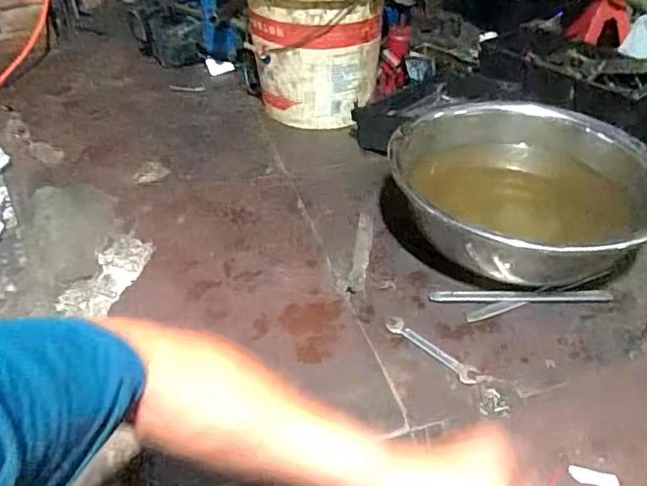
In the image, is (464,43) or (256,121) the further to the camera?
(464,43)

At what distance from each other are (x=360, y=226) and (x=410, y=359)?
279 millimetres

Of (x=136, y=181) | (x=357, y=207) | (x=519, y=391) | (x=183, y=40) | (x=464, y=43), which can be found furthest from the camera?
(x=464, y=43)

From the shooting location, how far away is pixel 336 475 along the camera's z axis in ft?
1.146

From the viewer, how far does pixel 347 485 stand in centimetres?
35.2

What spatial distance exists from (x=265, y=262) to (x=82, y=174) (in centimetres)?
48.9

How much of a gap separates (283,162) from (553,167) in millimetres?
511

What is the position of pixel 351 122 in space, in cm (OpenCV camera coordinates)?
(6.2, -26.0, 114.4)

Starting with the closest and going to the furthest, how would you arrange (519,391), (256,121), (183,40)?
(519,391), (256,121), (183,40)

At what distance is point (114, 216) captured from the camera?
0.917m

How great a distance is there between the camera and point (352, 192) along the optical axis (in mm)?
964

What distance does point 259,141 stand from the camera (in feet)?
3.650

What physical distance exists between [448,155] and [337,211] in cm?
24.3

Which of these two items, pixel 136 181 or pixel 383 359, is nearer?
pixel 383 359

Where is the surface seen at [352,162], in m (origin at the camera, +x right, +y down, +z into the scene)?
(0.061, -0.162, 1.061)

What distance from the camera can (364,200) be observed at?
0.942m

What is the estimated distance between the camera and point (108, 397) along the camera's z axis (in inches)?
11.87

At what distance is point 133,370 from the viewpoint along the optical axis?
1.048 ft

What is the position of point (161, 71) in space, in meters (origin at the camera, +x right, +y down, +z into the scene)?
(-0.425, -0.453, 1.416)

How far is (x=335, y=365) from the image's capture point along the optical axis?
68.7cm

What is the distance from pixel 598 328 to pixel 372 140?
1.953ft

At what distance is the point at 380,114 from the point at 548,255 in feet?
1.698

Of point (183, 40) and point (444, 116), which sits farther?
point (183, 40)
